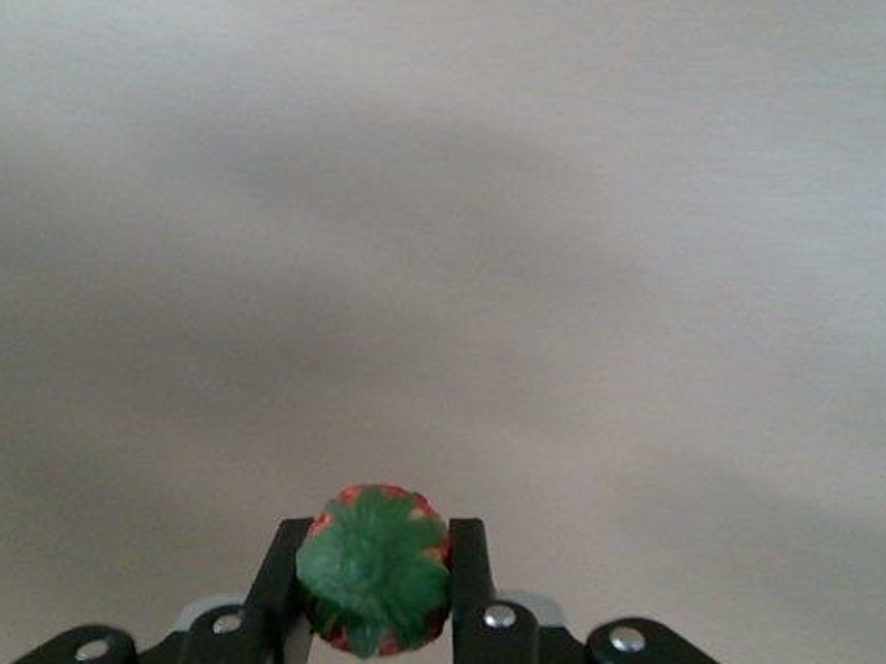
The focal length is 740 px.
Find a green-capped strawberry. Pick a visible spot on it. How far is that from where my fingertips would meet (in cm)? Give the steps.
Where the fingertips would meet: pixel (382, 558), depth ~ 16.4 cm
Green-capped strawberry: pixel (377, 548), depth ~ 13.0 cm
Forward = object depth - fingertip depth = 13.0 - 16.4 = -3.4 cm
Right of the fingertips ~ 0.1 cm
Down from the fingertips ~ -1.4 cm
Straight-line distance = sqrt(forward**2 + right**2 + down**2) = sqrt((-3.4)**2 + 0.1**2 + (-1.4)**2) = 3.7 cm
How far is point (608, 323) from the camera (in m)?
0.271
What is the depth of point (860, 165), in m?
0.245
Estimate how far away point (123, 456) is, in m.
0.326
